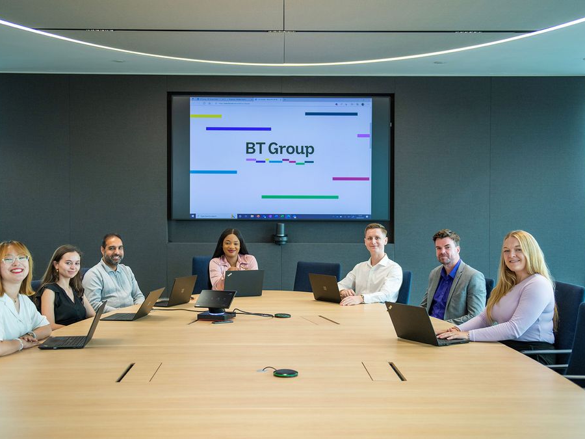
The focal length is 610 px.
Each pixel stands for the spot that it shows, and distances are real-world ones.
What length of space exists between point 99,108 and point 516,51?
4453 mm

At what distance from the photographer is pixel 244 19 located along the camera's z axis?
484cm

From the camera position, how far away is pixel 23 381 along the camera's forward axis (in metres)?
2.49

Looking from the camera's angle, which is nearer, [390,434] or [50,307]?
[390,434]

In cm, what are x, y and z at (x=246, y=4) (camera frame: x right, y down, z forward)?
(-34, -158, 448)

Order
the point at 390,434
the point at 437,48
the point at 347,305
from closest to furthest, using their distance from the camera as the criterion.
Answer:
1. the point at 390,434
2. the point at 347,305
3. the point at 437,48

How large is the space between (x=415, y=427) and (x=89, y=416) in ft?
3.56

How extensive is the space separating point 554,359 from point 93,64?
5.19 meters

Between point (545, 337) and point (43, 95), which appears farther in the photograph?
point (43, 95)

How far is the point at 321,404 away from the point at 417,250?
4.93 meters

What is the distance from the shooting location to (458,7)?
455cm

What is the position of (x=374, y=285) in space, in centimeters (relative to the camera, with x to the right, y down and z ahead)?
(69, 56, 513)

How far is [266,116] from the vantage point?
6.96 meters

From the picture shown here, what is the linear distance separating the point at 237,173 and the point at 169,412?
4.99 m

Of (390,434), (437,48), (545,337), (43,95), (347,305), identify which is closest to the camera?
(390,434)

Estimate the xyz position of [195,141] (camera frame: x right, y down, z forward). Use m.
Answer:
(-1.11, -0.89, 6.94)

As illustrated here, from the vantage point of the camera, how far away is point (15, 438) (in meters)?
1.87

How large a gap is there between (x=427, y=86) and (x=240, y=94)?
213cm

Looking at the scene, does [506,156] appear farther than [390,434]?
Yes

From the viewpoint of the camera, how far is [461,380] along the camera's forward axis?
254 centimetres

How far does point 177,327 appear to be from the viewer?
3790 millimetres

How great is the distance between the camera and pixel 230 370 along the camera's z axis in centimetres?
269

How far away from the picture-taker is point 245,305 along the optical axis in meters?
4.68
